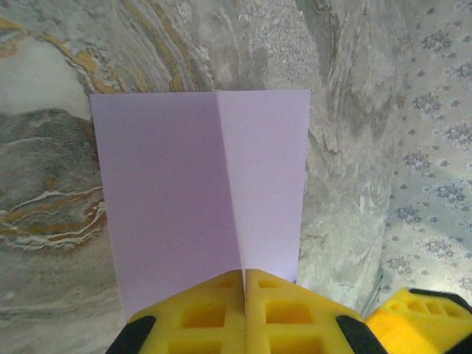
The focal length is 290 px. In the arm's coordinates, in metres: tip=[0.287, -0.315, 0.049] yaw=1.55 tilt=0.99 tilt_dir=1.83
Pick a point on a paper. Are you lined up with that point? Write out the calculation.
Paper: pixel (202, 167)
Where the gripper would land, going straight down: (175, 259)
Offset right in the picture ≈ 0.014 m
Offset up in the picture ≈ 0.034 m
Picture right, in the arm's axes = (cos(yaw), sin(yaw)) = (cos(1.55), sin(1.55)) = (0.021, 1.000)
Picture up, in the arm's axes = (-sin(yaw), cos(yaw)) = (-1.000, 0.021)
Move = offset right · picture right + offset up · picture up = 0.014 · (0.021, 1.000) + 0.034 · (-1.000, 0.021) = (-0.034, 0.015) m
Target = tip + move = (0.287, -0.315) + (-0.034, 0.015) = (0.253, -0.300) m
Distance to move = √((-0.034)² + 0.015²) = 0.037 m
Lined up (within 0.02 m)? 0.037 ≥ 0.02, so no
